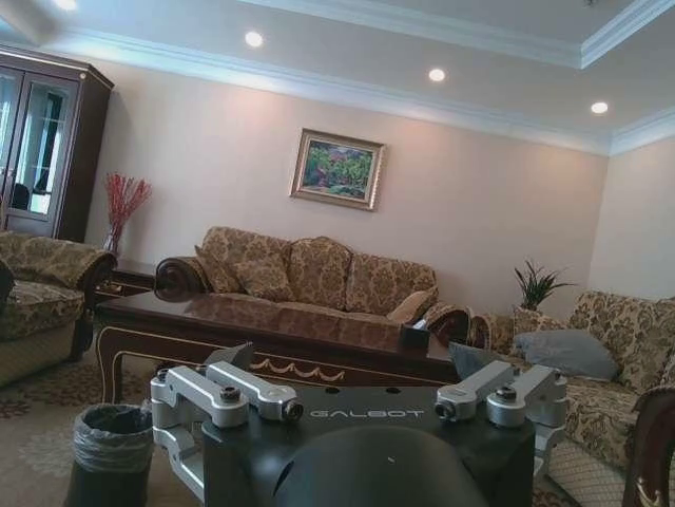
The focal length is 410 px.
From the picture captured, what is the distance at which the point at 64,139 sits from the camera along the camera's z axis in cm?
335.9

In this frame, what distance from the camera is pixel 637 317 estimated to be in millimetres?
2314

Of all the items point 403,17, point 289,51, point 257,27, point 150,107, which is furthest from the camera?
point 150,107

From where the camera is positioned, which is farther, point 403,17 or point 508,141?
point 508,141

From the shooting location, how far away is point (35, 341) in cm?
197.7

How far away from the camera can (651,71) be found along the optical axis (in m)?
2.87

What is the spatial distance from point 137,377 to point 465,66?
3.21 m

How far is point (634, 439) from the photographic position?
4.762ft

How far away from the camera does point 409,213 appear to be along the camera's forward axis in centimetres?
390.4

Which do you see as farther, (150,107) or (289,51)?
(150,107)

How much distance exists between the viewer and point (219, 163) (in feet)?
12.56

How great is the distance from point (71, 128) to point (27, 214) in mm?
793

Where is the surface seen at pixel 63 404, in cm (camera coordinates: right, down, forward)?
(-121.5, 66.8, 185.5)

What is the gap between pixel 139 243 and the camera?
380.3 cm

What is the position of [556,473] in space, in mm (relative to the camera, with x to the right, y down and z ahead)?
(982, 952, 1794)

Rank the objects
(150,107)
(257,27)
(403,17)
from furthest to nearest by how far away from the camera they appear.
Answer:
(150,107) → (257,27) → (403,17)

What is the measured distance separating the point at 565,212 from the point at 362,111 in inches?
86.03

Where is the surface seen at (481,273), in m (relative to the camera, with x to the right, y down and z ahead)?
(1.414, 0.158, 3.915)

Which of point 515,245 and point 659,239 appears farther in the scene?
point 515,245

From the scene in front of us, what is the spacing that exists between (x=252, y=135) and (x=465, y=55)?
193.8cm

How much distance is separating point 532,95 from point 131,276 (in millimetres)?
3533

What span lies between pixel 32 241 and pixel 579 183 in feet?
14.68

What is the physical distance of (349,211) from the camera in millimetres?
3886
